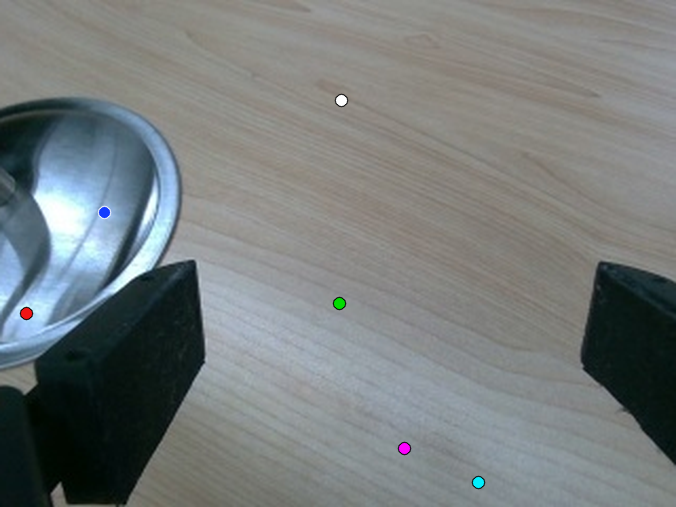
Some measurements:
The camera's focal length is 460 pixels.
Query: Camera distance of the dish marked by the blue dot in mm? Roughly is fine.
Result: 217 millimeters.
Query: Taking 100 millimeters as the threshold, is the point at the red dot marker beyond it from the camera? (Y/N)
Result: Y.
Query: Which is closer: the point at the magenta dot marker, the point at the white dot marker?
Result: The point at the magenta dot marker.
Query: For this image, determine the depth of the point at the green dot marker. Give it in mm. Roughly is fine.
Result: 193 millimeters.
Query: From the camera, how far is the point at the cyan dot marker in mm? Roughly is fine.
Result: 159 millimeters.
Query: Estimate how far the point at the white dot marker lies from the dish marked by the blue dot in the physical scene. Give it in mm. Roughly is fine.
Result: 131 millimeters.
